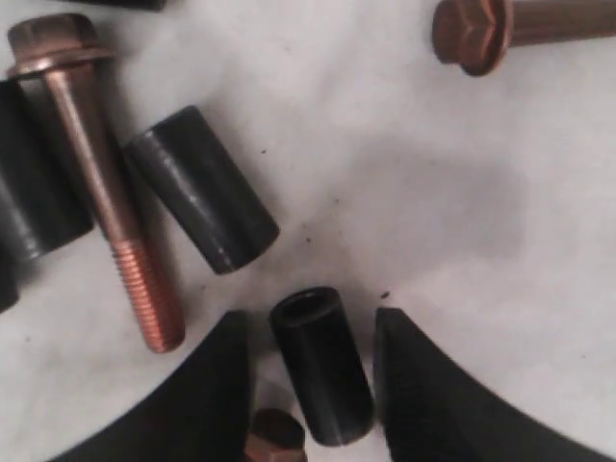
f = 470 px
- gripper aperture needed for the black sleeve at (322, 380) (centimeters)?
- Looks like 1.8 centimeters.
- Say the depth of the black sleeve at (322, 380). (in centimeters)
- I'd estimate 11.3 centimeters.
